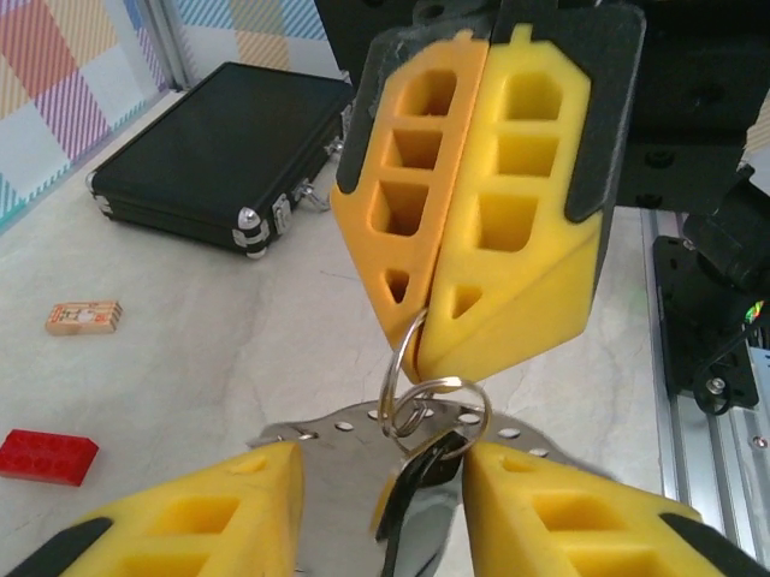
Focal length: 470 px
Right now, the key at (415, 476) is 9 mm from the gripper tips.
